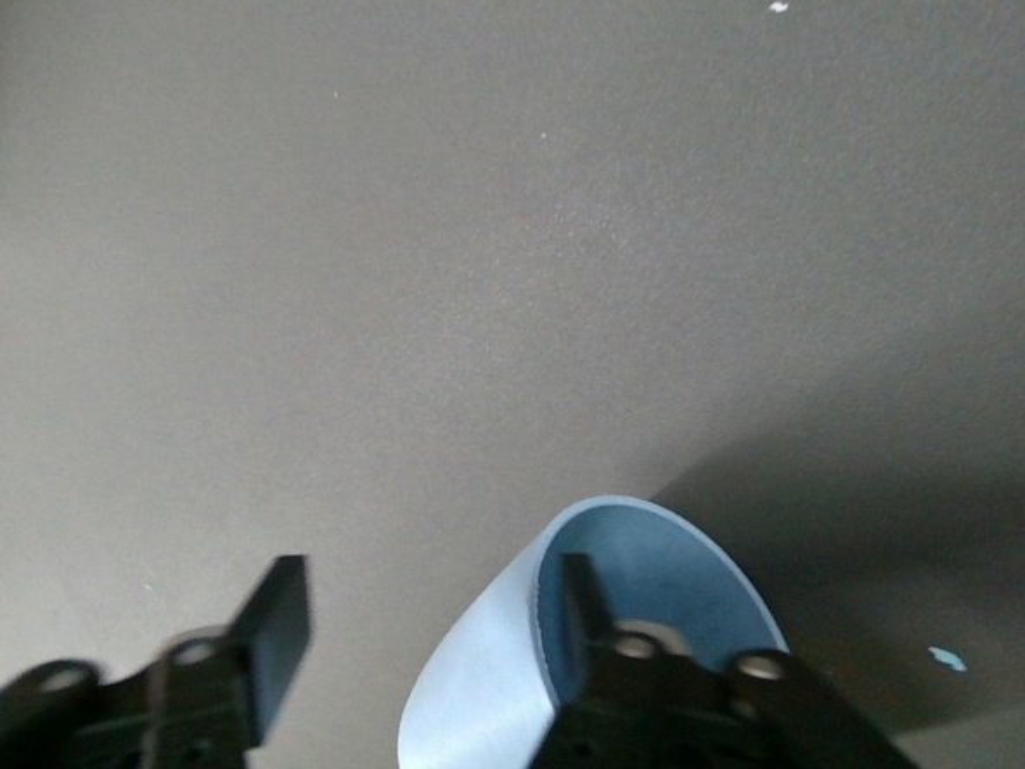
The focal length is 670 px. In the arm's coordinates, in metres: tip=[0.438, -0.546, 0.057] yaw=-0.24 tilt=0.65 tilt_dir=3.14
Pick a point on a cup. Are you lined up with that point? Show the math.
Cup: at (489, 683)
Spot straight below the gripper: (492, 570)
Gap right in the picture ≈ 0.016 m
Gap up in the picture ≈ -0.011 m
Picture right, in the arm's axes = (cos(yaw), sin(yaw)) = (cos(-0.24), sin(-0.24)) = (0.971, -0.238)
Picture up, in the arm's axes = (-sin(yaw), cos(yaw)) = (0.238, 0.971)
Move = gap right × picture right + gap up × picture up = 0.016 × (0.971, -0.238) + (-0.011) × (0.238, 0.971) = (0.013, -0.014) m
Target = tip + move = (0.438, -0.546) + (0.013, -0.014) = (0.451, -0.560) m
Length of the move = √(0.013² + (-0.014)²) = 0.019 m
Lined up (within 0.02 m)? 0.019 < 0.02, so yes
